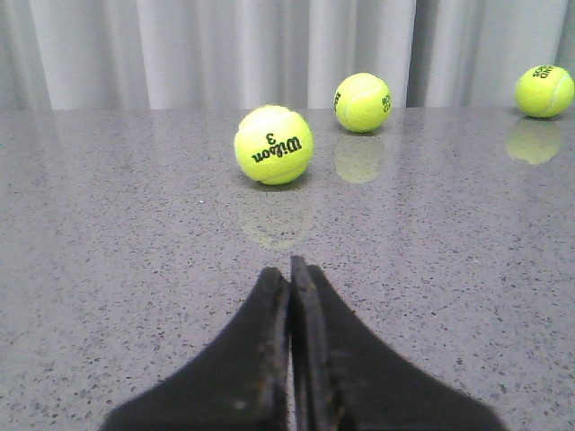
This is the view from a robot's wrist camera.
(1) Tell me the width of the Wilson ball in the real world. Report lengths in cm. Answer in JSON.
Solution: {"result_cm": 6.8}
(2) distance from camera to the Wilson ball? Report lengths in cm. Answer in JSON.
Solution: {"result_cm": 35.8}
